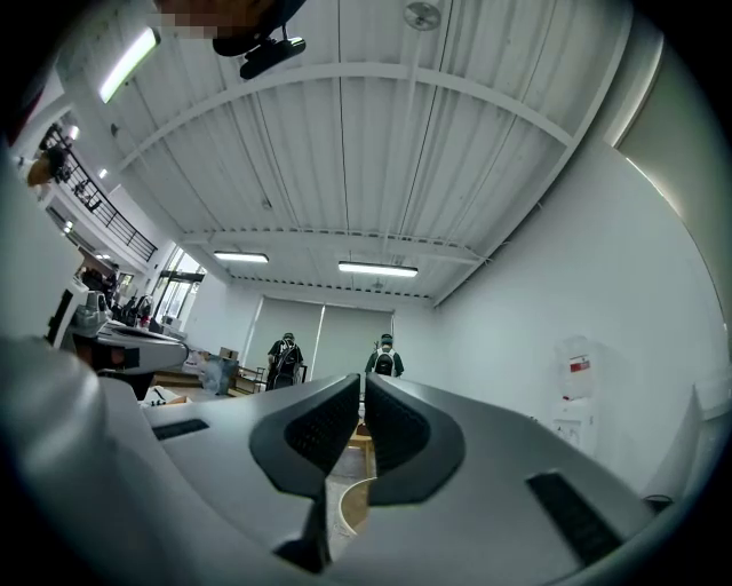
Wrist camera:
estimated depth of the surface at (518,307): 5.3 feet
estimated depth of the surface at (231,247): 9.8 feet
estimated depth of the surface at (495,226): 6.3 feet
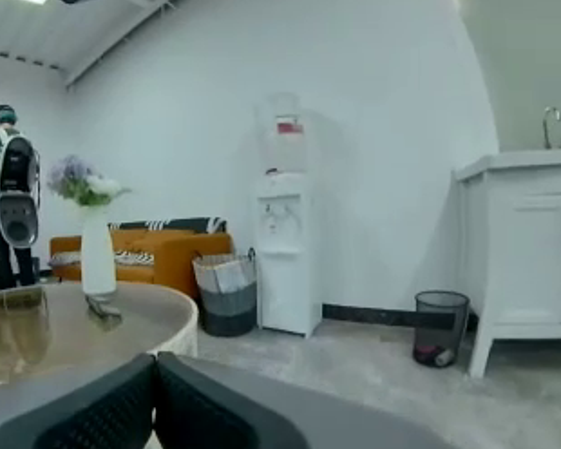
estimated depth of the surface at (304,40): 5.5 feet
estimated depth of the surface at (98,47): 7.8 feet
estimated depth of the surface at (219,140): 6.5 feet
